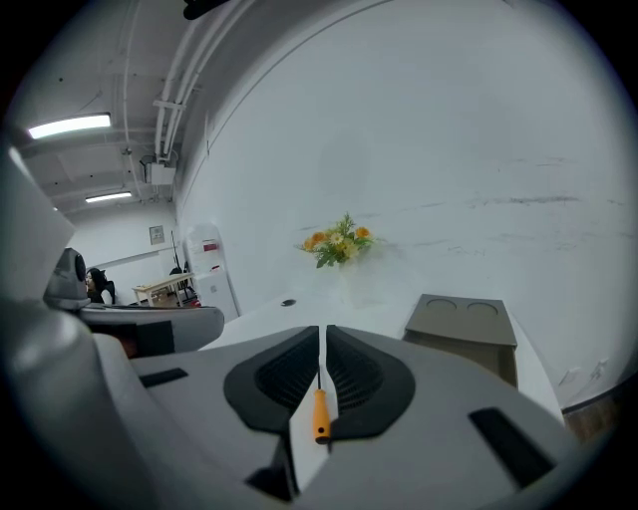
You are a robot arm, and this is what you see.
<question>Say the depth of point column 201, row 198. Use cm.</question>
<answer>~144.4 cm</answer>
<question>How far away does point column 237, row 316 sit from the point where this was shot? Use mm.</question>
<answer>~1318 mm</answer>
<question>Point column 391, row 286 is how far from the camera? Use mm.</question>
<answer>~459 mm</answer>
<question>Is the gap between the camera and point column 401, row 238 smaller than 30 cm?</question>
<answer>no</answer>
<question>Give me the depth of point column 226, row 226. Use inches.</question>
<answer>~42.9 in</answer>
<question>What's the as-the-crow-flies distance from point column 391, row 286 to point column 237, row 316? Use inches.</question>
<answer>~57.3 in</answer>
